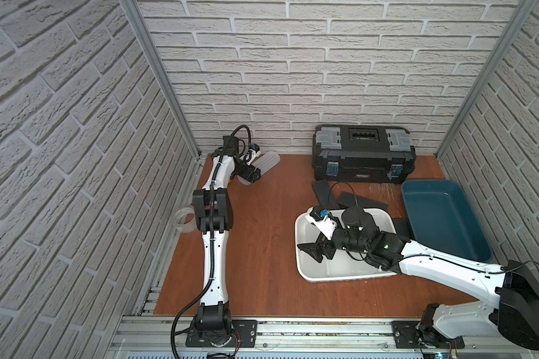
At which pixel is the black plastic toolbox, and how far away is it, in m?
(342, 152), 0.998 m
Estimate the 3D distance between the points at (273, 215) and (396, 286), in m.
0.512
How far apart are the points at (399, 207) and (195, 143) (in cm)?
96.7
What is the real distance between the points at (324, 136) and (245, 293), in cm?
65.6
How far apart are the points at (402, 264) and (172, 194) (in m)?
0.938
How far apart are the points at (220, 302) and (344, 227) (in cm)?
39.0
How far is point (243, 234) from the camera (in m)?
0.967
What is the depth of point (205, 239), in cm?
70.9
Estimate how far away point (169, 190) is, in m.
1.046
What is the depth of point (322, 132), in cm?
107.4
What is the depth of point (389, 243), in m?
0.588
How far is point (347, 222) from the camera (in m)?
0.589
